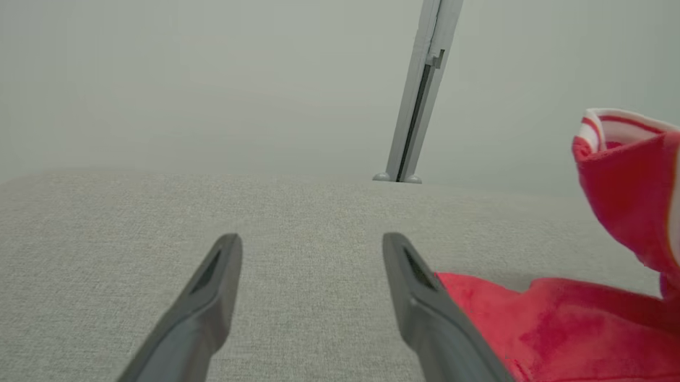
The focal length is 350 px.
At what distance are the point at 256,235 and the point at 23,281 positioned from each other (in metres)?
0.172

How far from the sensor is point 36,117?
65.5cm

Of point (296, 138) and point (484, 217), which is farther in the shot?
point (296, 138)

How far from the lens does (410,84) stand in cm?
72.0

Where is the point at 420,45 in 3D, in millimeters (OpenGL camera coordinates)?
(152, 274, -694)

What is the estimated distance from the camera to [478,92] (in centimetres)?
73.7

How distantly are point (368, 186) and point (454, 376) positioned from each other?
0.365m

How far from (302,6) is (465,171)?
0.479 metres

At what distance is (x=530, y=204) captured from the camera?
0.438m

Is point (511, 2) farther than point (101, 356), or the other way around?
point (511, 2)

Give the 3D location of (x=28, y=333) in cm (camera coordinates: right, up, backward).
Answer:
(-18.8, -8.6, -19.0)

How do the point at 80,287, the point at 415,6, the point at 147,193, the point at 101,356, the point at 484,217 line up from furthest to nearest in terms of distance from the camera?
the point at 415,6
the point at 484,217
the point at 147,193
the point at 80,287
the point at 101,356

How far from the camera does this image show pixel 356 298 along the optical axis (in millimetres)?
247

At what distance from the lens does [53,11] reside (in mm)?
586

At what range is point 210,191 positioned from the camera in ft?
1.230

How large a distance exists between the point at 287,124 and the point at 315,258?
0.486m

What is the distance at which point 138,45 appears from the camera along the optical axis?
62.8cm

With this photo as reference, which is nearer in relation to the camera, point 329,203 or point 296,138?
point 329,203

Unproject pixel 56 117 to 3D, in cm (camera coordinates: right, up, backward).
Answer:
(-56.1, 14.7, -66.1)

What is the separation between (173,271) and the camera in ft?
0.821

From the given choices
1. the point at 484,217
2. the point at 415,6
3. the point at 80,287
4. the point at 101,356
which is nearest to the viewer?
the point at 101,356

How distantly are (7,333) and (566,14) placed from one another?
2.974ft

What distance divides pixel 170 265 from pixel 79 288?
0.200 ft
